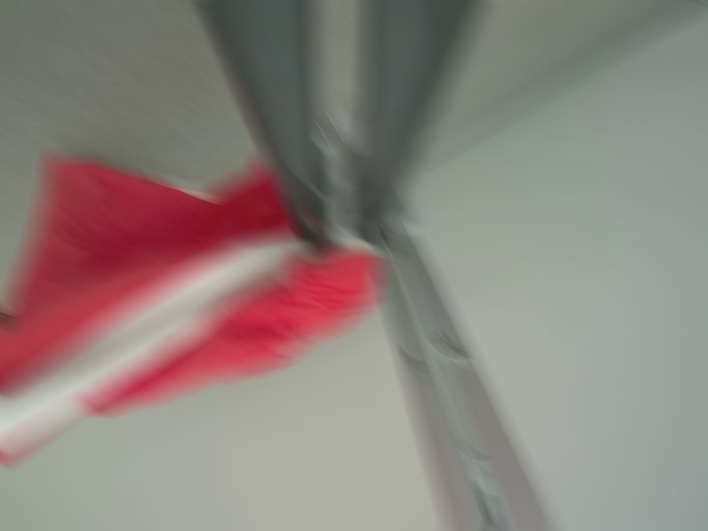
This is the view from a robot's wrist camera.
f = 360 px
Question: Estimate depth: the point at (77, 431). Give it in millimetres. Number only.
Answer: 580

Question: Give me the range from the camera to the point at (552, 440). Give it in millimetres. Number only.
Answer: 301

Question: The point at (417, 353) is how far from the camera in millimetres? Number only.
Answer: 416

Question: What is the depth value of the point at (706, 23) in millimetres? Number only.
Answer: 600

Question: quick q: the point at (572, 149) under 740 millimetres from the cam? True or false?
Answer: true

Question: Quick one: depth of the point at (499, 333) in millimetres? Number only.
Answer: 390

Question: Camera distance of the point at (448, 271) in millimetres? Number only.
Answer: 482

